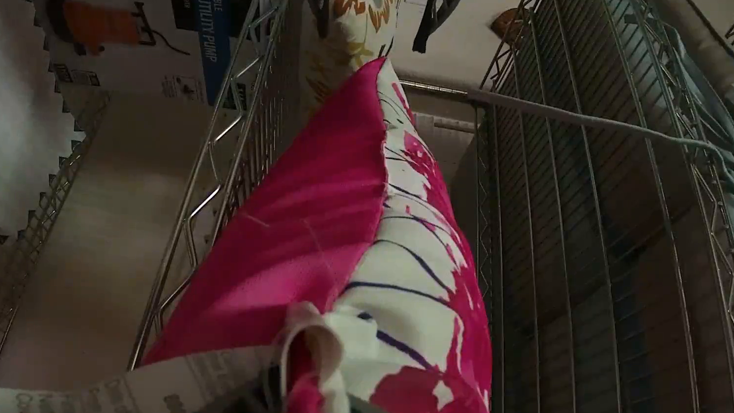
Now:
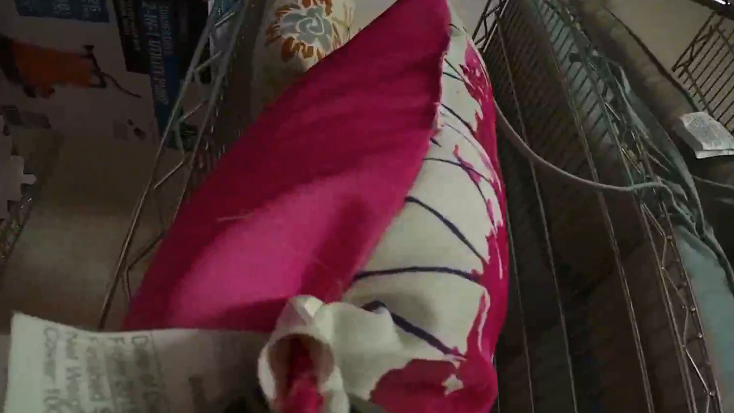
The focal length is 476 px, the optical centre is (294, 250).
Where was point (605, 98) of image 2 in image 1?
[660, 60]
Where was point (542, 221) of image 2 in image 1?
[592, 185]
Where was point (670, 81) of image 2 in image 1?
[723, 47]
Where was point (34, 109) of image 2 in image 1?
[84, 67]
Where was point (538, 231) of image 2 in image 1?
[587, 195]
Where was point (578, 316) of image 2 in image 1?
[625, 281]
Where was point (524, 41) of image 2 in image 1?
out of view
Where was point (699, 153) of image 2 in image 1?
out of view
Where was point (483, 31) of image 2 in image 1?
out of view
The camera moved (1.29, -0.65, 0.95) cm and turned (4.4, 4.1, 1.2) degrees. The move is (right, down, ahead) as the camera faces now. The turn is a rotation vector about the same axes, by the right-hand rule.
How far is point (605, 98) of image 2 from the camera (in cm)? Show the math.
Same point in image 1: (660, 60)
Lens distortion: too large to triangulate
Depth ≈ 42.0 cm
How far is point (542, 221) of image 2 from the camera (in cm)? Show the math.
Same point in image 1: (592, 185)
Lens distortion: too large to triangulate
Depth ≈ 52.7 cm
